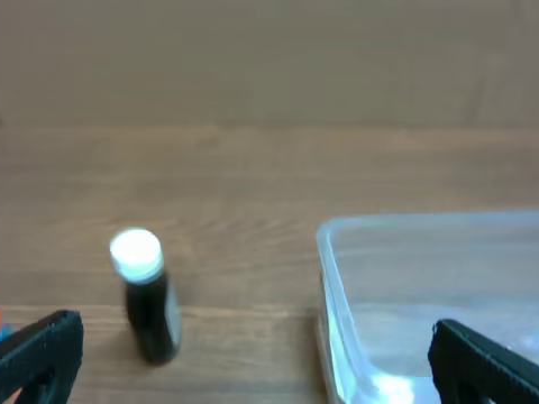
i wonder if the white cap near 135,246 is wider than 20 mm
Yep
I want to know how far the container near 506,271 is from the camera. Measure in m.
0.334 m
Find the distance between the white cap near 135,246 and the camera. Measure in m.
0.242 m
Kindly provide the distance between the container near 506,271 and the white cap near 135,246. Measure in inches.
12.9 in
